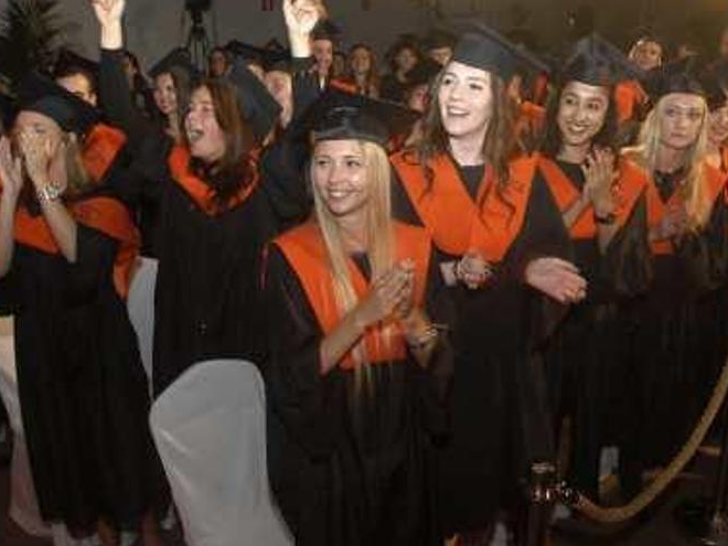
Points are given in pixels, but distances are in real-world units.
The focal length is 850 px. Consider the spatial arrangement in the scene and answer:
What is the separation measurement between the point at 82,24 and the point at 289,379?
9665 mm

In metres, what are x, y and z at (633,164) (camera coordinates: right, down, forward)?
(1.20, -0.48, 3.76)

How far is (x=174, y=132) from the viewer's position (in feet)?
15.0

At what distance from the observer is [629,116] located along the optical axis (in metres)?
4.70

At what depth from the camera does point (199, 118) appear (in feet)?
11.7

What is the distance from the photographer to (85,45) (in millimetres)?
11069

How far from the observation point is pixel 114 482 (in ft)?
12.3

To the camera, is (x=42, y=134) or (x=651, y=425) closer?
(x=42, y=134)

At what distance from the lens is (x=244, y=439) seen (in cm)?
272

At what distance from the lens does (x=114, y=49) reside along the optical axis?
12.6 feet

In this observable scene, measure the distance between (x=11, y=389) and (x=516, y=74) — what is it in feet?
8.21

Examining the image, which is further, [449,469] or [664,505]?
[664,505]

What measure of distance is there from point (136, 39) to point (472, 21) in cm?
933

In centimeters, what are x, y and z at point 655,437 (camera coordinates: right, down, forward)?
(145, 81, 419)

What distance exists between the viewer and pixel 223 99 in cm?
354

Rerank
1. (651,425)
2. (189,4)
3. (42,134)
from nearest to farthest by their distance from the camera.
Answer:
(42,134), (651,425), (189,4)

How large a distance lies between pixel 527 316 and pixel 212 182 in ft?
4.77

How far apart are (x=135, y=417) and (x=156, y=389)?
209 millimetres

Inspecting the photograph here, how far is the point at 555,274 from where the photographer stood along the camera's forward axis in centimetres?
313

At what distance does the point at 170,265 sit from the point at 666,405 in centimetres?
249

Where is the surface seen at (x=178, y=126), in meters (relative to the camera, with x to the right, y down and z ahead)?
(-0.96, -0.76, 4.38)

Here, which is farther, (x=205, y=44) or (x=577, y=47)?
(x=205, y=44)

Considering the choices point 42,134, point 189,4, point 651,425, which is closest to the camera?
point 42,134
